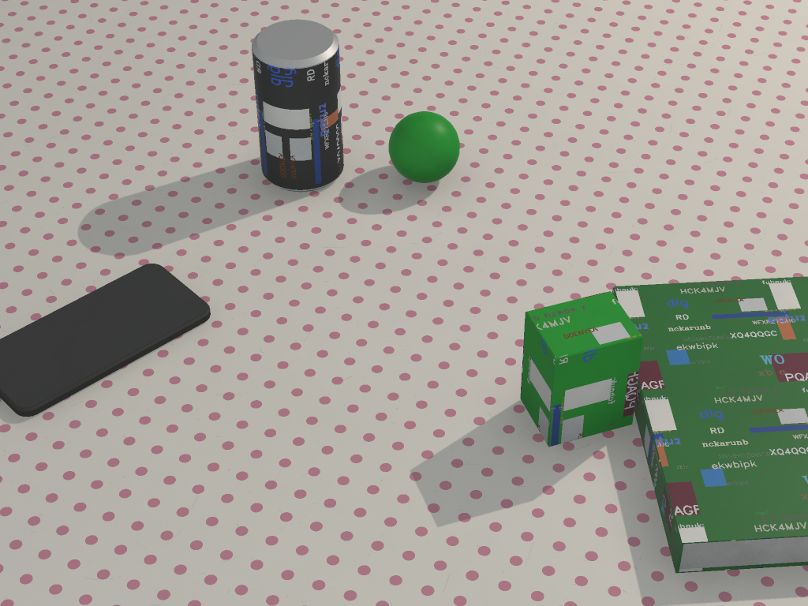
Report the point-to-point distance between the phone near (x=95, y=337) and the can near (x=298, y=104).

236 millimetres

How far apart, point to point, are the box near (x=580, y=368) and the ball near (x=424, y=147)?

289 millimetres

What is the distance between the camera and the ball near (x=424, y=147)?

1218 millimetres

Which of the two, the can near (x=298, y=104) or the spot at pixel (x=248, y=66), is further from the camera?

the spot at pixel (x=248, y=66)

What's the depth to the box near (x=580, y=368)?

998 millimetres

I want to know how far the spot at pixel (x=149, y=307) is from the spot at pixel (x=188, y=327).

35 millimetres

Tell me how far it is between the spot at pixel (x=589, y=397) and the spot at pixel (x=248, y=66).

523 millimetres

